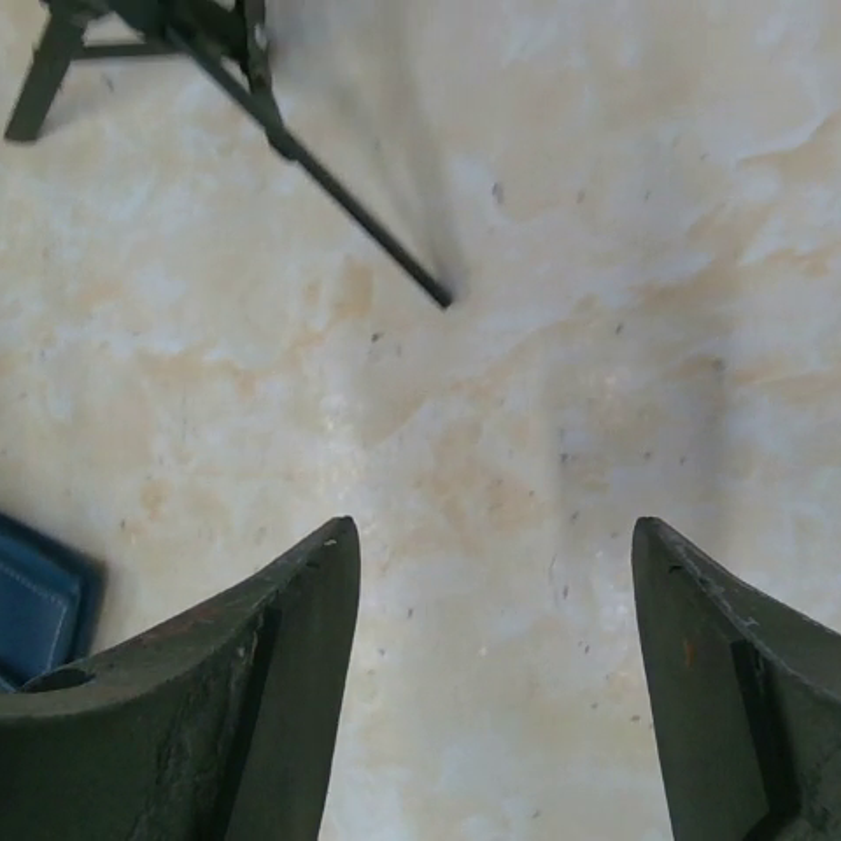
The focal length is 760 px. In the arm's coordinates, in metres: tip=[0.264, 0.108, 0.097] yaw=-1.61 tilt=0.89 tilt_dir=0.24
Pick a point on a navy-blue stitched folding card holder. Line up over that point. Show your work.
Navy-blue stitched folding card holder: at (16, 587)
Spot straight below the gripper: (591, 487)
Gap right in the image: about -0.215 m
Gap up in the image: about -0.043 m
Image right, in the arm's axes = (cos(yaw), sin(yaw)) = (cos(-1.61), sin(-1.61)) = (-0.039, -0.999)
Image up, in the arm's axes = (-sin(yaw), cos(yaw)) = (0.999, -0.039)
Move = gap right * image right + gap up * image up = -0.215 * (-0.039, -0.999) + (-0.043) * (0.999, -0.039) = (-0.035, 0.216) m
New position = tip + move = (0.264, 0.108) + (-0.035, 0.216) = (0.229, 0.324) m
Length of the move = sqrt((-0.035)^2 + 0.216^2) = 0.219 m
Lined up to begin with (within 0.02 m)? 0.219 >= 0.02, so no
